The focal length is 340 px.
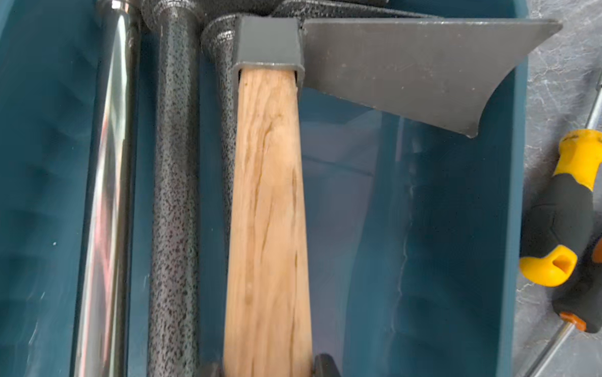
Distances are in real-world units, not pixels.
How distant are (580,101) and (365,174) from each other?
0.191 meters

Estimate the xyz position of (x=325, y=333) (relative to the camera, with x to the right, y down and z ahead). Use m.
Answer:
(0.014, 0.085, 0.216)

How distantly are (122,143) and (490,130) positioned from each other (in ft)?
0.626

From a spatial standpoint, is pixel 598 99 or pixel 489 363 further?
pixel 598 99

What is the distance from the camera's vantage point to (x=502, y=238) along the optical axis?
17.4 centimetres

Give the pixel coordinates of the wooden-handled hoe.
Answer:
[268,217]

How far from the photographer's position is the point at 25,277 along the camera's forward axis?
0.166 m

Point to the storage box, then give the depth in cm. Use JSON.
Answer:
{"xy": [19, 166], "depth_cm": 15.4}

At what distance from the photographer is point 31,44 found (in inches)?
5.93

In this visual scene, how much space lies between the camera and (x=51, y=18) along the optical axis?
0.527ft

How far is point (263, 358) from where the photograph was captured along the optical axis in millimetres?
77

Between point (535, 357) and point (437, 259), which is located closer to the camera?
point (437, 259)

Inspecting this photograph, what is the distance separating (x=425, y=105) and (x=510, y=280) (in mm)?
88

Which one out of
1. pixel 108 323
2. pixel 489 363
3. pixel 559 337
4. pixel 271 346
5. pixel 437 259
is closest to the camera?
pixel 271 346

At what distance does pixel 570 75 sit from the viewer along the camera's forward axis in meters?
0.298

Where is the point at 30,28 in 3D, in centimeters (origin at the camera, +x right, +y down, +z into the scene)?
(-12.7, -7.0, 14.8)

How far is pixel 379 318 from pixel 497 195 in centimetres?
9.6

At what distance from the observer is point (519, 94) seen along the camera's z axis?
18.6 centimetres

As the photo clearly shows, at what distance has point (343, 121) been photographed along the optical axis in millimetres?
241
